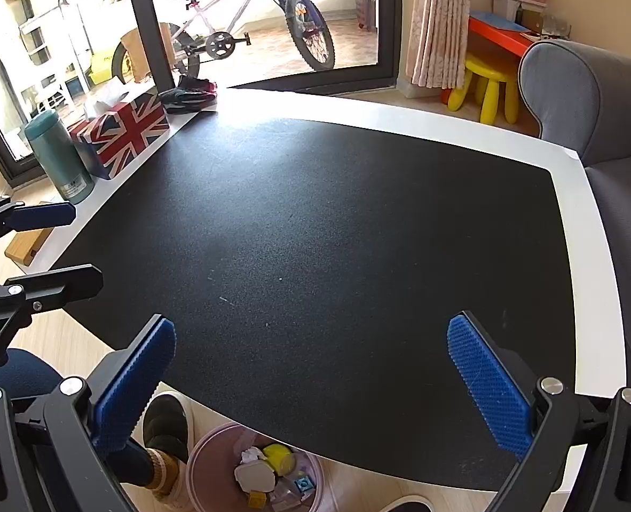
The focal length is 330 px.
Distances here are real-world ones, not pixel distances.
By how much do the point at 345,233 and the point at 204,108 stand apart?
0.428 meters

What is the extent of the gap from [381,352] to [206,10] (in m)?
1.705

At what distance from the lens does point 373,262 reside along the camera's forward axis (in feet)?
1.098

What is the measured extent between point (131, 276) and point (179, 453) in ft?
1.391

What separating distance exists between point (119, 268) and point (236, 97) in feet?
1.392

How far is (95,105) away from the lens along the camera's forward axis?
0.414m

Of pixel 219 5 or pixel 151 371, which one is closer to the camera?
pixel 151 371

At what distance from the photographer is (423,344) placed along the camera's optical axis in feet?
0.908

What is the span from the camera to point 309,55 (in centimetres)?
137.6

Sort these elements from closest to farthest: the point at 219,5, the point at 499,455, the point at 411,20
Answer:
the point at 499,455 < the point at 411,20 < the point at 219,5

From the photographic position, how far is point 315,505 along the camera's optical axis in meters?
0.370

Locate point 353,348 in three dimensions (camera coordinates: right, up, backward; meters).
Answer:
(0.033, -0.081, -0.281)

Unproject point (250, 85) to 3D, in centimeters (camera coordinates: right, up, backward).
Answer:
(-31.4, 81.5, -140.3)

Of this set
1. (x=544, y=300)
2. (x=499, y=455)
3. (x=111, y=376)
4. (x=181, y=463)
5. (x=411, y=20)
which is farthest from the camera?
(x=411, y=20)

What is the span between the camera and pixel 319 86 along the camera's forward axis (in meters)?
1.443

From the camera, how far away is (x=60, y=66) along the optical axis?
186.2 centimetres

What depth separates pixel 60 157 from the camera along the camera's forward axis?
0.373 meters

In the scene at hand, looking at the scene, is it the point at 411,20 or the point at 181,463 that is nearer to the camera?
the point at 181,463

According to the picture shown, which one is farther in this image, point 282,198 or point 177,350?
point 282,198

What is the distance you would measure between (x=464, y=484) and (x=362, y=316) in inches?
7.16

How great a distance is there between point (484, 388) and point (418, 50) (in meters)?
1.435

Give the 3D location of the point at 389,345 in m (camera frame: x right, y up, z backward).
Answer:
(0.066, -0.080, -0.279)

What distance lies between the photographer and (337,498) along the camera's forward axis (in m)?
0.531
